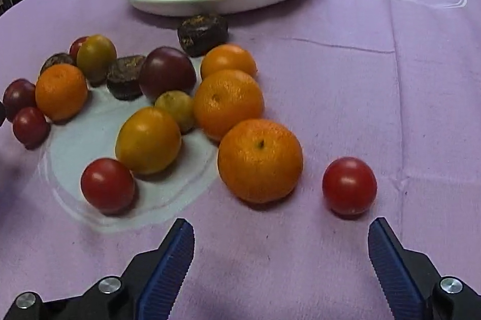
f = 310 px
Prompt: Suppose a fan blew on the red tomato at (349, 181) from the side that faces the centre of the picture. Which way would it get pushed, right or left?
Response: right

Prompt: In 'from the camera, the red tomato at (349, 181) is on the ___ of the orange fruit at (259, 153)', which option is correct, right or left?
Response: right

